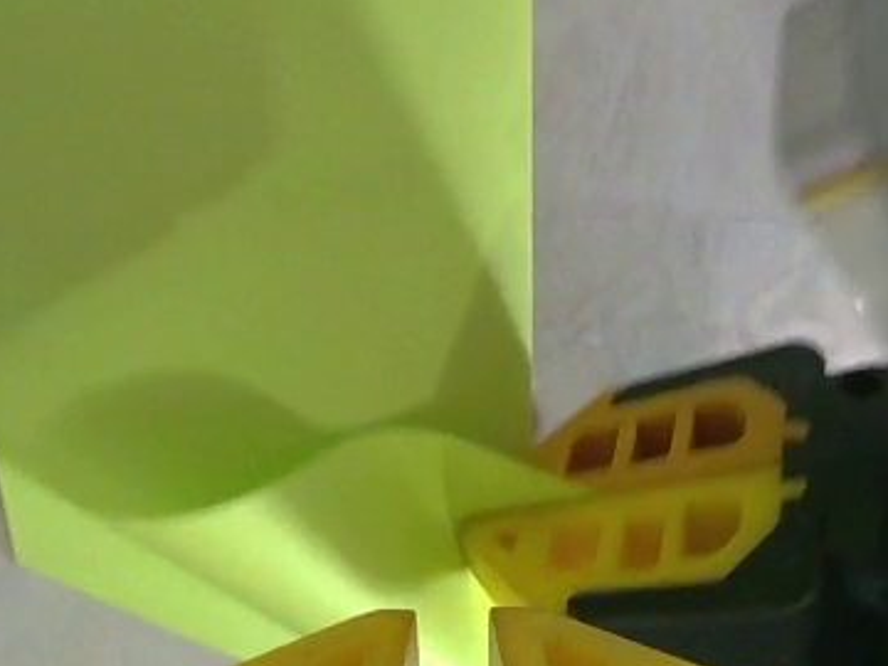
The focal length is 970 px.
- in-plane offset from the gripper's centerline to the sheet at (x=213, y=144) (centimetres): left: 3, up: 3
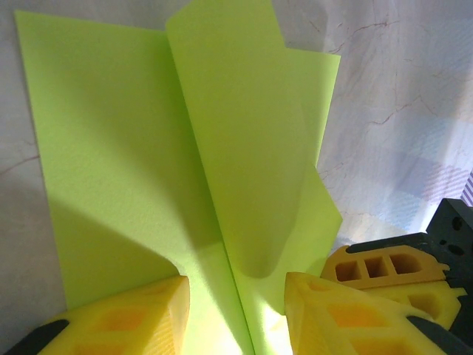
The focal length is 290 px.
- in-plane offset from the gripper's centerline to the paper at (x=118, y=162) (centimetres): left: 3, up: 5
